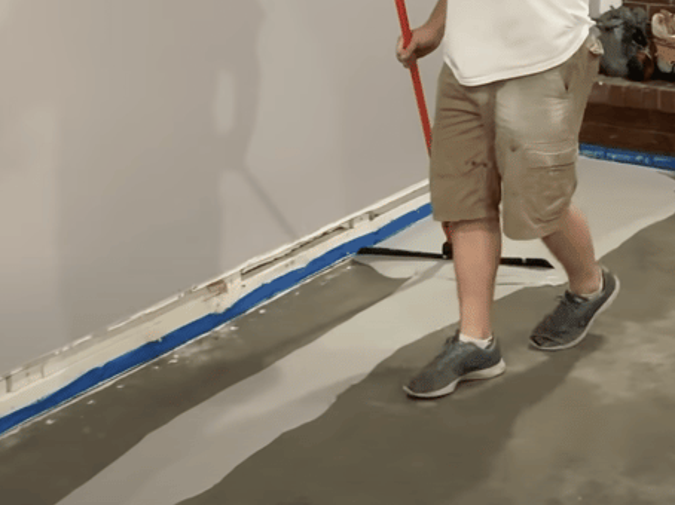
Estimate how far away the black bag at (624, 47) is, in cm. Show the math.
Endpoints: (628, 5), (628, 79)
Physical span: about 25.9 cm
Span in the image = 79 - 5 = 74 px
Focal length: about 1320 px
Distance from the camera = focal length * physical span / span in the image = 1320 * 25.9 / 74 = 462.0 cm
